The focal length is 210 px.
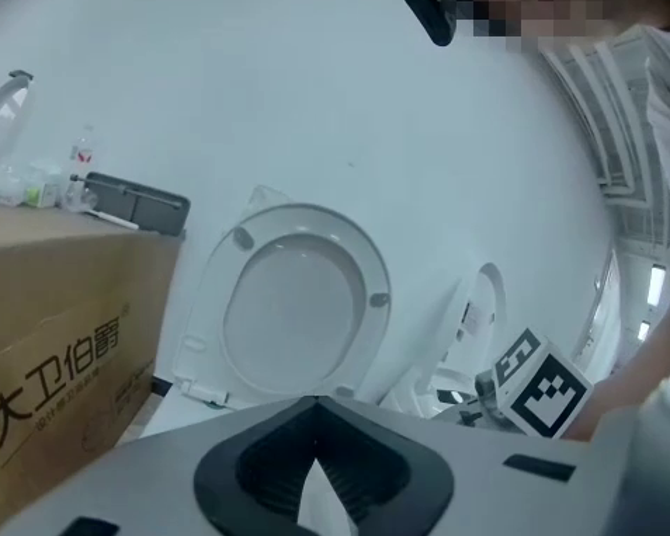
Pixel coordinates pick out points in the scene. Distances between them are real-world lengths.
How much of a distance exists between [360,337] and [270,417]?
33.0 cm

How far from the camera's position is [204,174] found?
549 mm

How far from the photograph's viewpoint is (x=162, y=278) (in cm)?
48.9

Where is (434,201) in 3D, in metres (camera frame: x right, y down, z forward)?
(0.372, -0.252, 0.758)

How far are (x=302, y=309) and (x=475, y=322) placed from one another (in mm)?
758

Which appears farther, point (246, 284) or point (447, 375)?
point (447, 375)

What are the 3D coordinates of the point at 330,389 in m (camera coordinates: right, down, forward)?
(-0.005, 0.238, 0.376)

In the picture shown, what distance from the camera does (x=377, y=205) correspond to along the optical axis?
2.302 feet

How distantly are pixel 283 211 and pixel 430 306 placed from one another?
0.698m

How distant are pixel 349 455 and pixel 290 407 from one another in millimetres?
36

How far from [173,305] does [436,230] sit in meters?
0.959

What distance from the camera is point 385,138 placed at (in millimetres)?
682

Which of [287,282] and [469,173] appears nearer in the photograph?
[287,282]

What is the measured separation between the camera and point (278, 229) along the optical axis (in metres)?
0.349

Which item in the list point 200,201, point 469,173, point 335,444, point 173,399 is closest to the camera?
point 335,444

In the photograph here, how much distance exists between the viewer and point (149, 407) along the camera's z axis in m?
0.510

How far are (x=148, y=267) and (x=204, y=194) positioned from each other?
0.902 feet

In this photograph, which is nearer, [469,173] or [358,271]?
[358,271]

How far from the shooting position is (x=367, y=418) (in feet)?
0.259

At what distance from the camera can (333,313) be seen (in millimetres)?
390

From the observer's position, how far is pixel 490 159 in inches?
32.18

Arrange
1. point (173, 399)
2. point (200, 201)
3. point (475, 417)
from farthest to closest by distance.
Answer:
point (200, 201) > point (173, 399) > point (475, 417)

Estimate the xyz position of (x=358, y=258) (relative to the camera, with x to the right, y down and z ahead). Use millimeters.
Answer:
(44, -17, 389)
